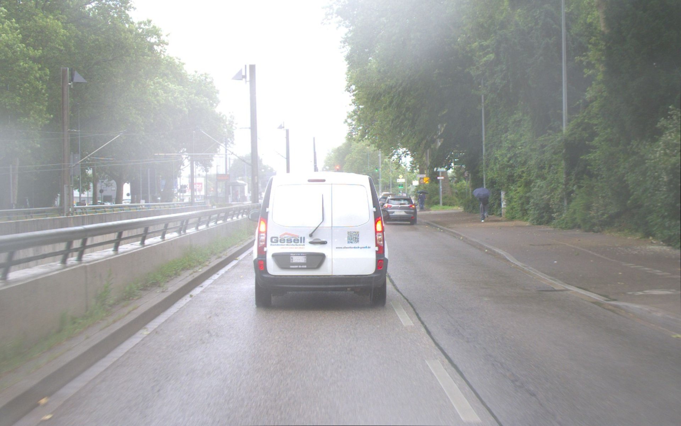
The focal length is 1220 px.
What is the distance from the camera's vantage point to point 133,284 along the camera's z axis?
1604 cm

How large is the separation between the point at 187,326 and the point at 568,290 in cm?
769

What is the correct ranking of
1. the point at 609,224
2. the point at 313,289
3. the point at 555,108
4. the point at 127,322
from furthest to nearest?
the point at 555,108, the point at 609,224, the point at 313,289, the point at 127,322

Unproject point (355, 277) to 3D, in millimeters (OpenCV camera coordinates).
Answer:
(211, 845, 15000)

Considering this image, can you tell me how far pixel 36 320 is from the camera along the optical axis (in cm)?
1053

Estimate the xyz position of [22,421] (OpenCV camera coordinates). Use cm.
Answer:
(-208, 140, 801)

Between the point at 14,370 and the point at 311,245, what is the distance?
20.5ft

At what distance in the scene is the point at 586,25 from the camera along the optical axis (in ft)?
167

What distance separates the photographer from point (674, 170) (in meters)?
27.6

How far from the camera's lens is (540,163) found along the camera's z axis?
55152 millimetres

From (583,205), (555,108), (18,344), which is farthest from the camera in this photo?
(555,108)

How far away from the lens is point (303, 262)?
15.0 meters

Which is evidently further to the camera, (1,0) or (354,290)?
(1,0)

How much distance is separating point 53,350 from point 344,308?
6119 millimetres

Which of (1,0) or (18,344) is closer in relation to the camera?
(18,344)

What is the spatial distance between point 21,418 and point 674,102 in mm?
25455

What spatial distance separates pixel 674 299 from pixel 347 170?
5292 mm

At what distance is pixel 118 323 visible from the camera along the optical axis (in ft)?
41.6

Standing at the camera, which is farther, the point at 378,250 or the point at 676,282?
the point at 676,282

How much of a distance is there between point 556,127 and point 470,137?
26288 millimetres

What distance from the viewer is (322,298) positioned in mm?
14977

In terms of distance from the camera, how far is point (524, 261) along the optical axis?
1064 inches

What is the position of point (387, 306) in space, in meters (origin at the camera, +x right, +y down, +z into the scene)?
(0.62, 1.21, 15.08)
